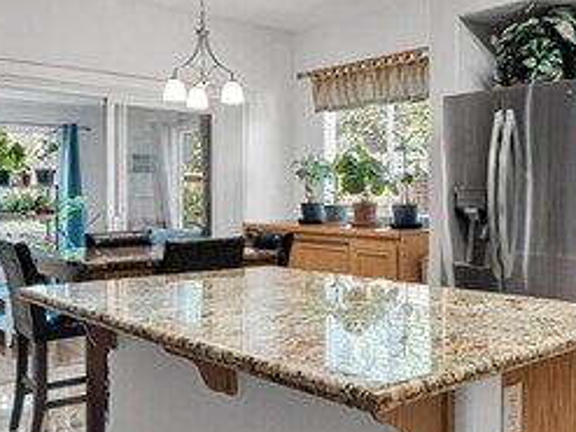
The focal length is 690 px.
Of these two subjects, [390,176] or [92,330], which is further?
[390,176]

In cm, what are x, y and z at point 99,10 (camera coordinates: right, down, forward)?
(-129, -149, 544)

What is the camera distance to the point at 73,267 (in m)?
3.71

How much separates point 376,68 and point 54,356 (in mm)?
3438

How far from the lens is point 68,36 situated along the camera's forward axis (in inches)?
210

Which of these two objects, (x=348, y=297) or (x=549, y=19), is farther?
(x=549, y=19)

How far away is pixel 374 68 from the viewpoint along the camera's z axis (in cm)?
527

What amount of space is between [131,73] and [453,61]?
2.75 meters

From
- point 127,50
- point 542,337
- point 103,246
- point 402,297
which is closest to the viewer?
point 542,337

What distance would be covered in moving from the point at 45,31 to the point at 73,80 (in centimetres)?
36

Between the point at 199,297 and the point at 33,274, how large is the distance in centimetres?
186

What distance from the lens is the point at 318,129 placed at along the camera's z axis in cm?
604

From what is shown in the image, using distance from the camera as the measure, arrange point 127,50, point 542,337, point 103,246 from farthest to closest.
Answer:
point 127,50 > point 103,246 > point 542,337

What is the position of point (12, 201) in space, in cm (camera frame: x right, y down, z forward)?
(-239, -13, 704)

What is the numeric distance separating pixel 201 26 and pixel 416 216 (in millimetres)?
2345

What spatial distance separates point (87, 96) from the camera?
557 cm

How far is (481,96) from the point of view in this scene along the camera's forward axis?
11.2ft

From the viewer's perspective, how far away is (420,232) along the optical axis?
4.38 metres

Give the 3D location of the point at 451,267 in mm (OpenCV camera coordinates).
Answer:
(893, 279, 3639)

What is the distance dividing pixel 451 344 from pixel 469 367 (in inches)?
7.4

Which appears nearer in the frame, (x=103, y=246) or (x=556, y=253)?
(x=556, y=253)

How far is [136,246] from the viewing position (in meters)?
4.71

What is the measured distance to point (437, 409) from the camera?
4.55 feet
